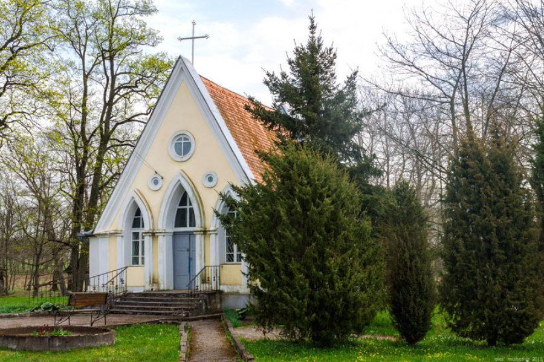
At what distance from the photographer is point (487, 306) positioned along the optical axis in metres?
10.3

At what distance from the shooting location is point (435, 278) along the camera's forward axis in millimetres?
11664

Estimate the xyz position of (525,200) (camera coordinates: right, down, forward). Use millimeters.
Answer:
(5096, 395, 10859)

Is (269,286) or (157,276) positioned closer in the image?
(269,286)

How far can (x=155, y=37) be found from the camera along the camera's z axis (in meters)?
29.1

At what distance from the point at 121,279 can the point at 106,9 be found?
1570cm

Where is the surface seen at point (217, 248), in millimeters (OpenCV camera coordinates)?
(-1826, 2269, 18031)

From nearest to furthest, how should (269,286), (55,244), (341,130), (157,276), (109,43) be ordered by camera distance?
(269,286) → (341,130) → (157,276) → (109,43) → (55,244)

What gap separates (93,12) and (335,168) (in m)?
20.9

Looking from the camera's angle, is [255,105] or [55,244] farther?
[55,244]

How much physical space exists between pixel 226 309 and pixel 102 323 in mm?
3799

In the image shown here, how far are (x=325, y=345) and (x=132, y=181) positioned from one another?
11.2 meters

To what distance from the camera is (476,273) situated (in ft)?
34.6

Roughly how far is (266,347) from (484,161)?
5792 mm

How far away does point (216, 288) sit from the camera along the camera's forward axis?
58.5 feet

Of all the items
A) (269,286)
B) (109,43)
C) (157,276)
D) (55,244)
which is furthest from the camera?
(55,244)

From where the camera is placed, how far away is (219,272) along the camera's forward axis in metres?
17.9

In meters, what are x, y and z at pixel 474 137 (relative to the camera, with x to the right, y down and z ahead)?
(4.22, -0.90, 11.23)

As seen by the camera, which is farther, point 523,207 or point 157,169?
point 157,169

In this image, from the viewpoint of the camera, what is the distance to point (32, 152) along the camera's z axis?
910 inches

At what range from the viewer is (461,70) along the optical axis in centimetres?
1933

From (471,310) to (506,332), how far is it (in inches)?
29.0

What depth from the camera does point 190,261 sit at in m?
18.8
